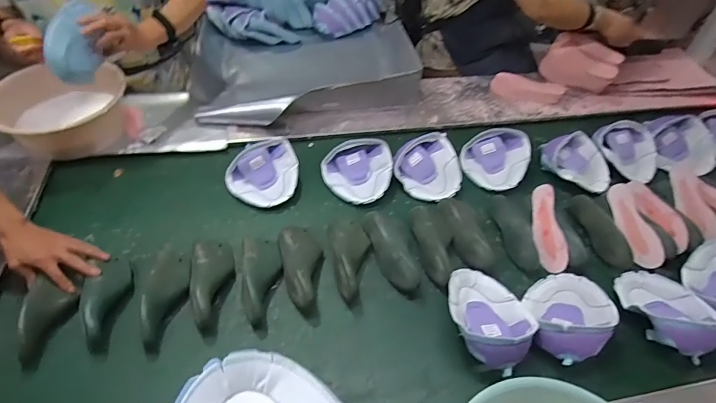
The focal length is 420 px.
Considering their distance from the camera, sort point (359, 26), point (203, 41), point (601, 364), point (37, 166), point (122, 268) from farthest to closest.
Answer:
1. point (359, 26)
2. point (203, 41)
3. point (37, 166)
4. point (122, 268)
5. point (601, 364)

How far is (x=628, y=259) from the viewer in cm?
91.5

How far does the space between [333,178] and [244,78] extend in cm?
51.3

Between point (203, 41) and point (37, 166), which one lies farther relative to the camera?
point (203, 41)

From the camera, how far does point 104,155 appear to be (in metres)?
1.056

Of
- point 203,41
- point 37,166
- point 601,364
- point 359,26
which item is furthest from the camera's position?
point 359,26

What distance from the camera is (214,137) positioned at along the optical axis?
1132mm

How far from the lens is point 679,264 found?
0.926 m

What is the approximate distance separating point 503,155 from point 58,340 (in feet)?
3.475

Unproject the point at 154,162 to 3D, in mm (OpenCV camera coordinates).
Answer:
(-532, -102, 1087)

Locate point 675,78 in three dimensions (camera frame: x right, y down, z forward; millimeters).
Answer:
(1090, -423, 1428)

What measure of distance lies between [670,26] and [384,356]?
1.470 meters

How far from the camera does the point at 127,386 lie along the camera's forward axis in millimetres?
723

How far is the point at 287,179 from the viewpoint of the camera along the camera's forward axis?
1023mm

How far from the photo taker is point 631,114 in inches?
51.36

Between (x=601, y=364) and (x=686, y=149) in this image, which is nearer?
(x=601, y=364)

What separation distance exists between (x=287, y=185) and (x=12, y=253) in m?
0.545

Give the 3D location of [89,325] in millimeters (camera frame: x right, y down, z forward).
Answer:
(-470, 217, 728)

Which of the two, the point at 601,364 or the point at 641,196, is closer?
the point at 601,364

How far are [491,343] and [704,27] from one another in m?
1.411

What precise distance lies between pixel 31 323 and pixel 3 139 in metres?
0.573

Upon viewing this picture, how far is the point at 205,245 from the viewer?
876 millimetres

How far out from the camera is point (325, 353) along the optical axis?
778mm
